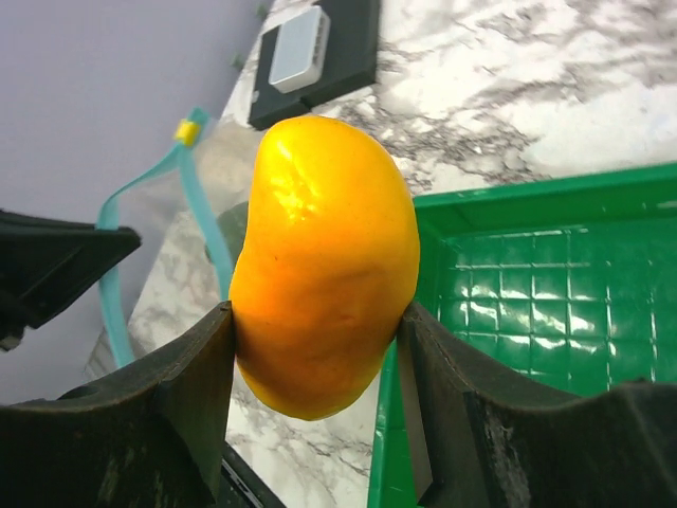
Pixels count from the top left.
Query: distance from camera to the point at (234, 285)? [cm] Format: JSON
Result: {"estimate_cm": 13.1}
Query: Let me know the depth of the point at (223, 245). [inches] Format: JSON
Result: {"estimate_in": 9.5}
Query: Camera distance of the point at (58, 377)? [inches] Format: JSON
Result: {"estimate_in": 27.1}
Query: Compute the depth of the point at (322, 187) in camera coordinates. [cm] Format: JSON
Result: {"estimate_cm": 10.5}
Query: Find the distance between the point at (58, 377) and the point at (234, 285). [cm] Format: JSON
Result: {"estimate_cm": 73.7}
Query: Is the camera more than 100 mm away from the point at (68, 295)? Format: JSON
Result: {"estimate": true}
